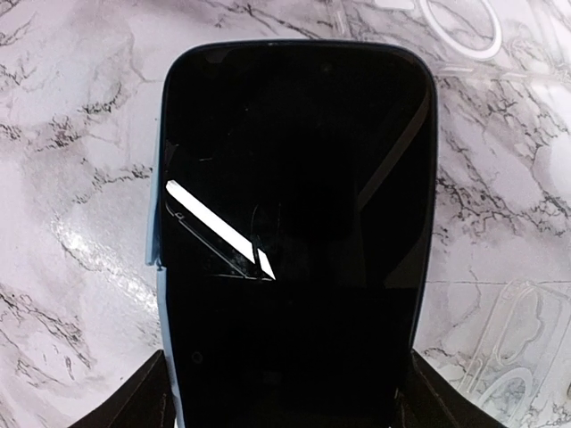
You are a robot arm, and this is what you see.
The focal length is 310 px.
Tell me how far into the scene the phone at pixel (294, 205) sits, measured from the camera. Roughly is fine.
0.07 meters.
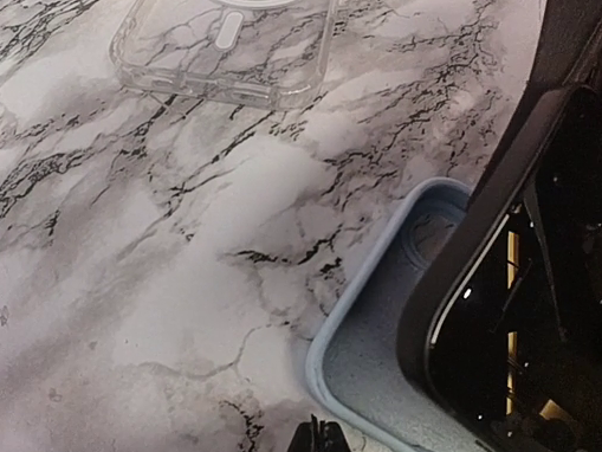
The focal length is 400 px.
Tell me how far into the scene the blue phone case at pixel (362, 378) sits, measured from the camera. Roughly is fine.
0.10 meters.
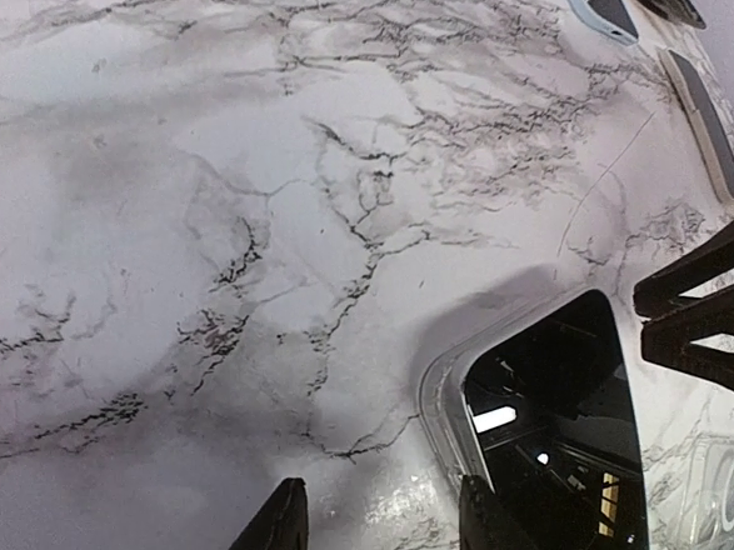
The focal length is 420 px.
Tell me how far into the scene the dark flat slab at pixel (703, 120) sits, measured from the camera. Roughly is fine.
0.26 meters.
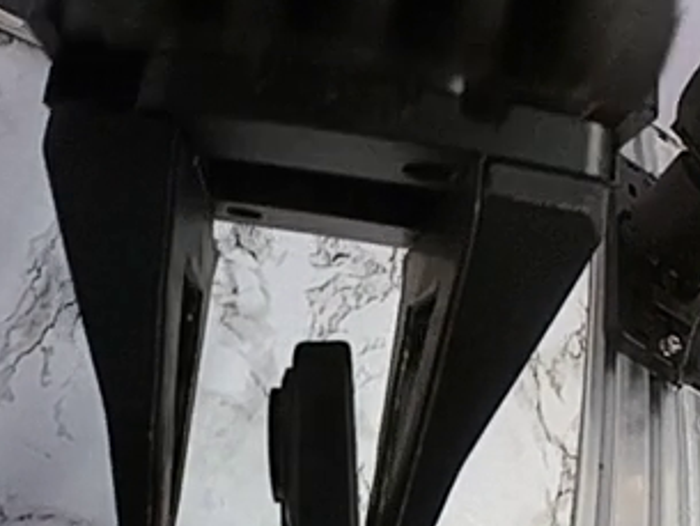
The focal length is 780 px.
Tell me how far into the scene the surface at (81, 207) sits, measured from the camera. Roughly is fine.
0.11 meters.
